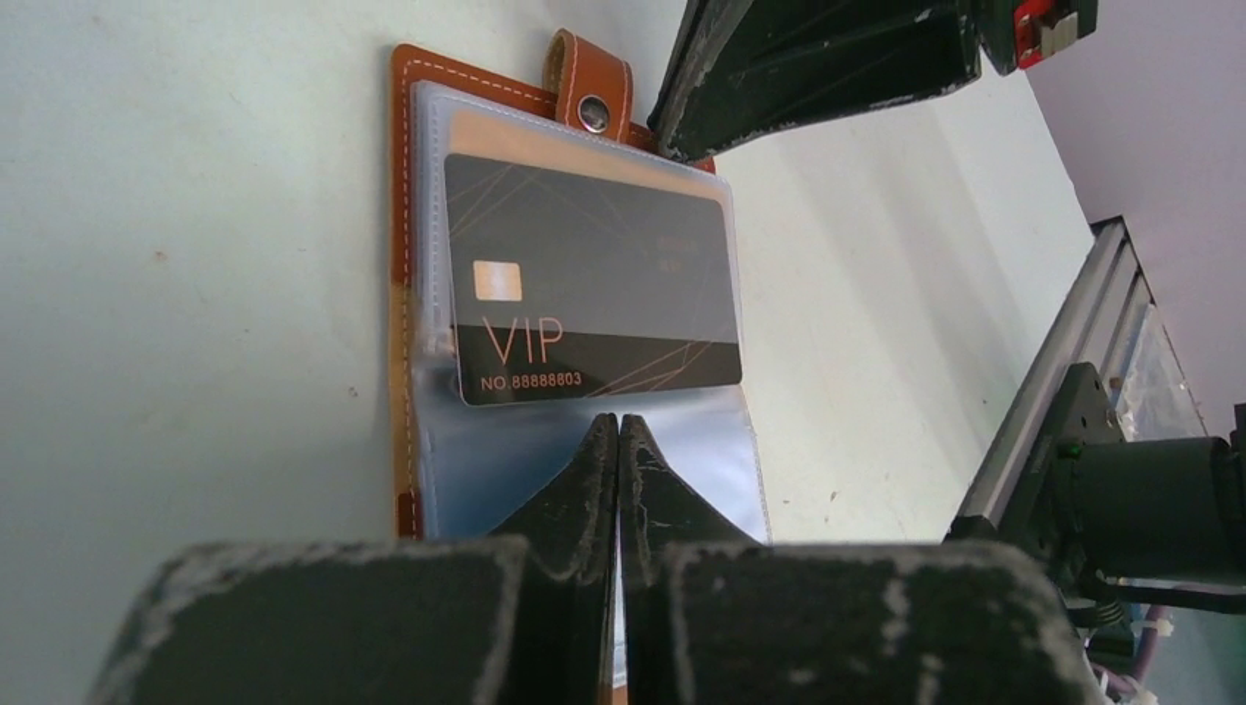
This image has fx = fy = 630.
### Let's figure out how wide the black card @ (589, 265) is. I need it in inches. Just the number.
2.1

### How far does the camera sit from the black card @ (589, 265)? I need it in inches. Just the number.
6.0

